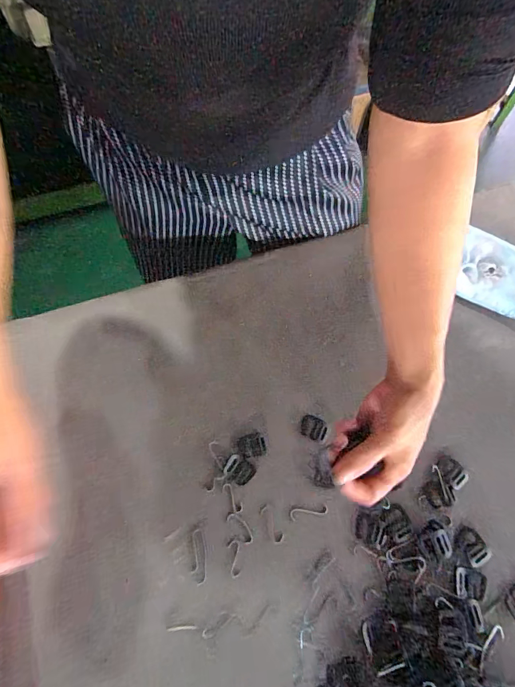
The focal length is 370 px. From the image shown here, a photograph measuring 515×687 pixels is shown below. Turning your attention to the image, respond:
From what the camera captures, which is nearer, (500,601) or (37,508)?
(37,508)

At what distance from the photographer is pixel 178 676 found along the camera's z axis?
325mm

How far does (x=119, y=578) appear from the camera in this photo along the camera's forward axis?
0.356m

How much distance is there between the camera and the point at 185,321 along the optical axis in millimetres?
472

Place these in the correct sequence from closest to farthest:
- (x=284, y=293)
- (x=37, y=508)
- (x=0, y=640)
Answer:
(x=37, y=508), (x=0, y=640), (x=284, y=293)

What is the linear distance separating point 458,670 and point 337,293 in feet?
1.286

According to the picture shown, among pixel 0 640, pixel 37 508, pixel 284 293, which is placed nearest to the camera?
pixel 37 508

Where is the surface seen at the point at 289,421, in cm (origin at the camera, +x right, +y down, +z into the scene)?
(3.7, 9.0, 42.7)

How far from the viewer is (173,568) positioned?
35.9 centimetres

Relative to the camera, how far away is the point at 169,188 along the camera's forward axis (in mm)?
479

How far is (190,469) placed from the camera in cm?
39.8

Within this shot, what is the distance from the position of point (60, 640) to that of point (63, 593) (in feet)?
0.120

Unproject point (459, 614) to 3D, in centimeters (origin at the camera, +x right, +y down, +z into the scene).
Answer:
(18.9, 25.4, 34.4)

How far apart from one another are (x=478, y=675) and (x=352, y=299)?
386 millimetres

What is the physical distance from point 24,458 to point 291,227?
0.415 meters

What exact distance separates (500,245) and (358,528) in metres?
0.422

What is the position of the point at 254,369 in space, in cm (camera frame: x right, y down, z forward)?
(-0.3, 3.2, 45.8)

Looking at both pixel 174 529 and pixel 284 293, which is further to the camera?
pixel 284 293

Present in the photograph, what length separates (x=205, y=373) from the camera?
0.448 metres

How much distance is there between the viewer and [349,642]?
0.334 metres

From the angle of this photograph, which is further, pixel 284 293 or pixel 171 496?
pixel 284 293

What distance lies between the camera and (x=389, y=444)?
0.305 m

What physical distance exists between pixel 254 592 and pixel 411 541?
0.535ft
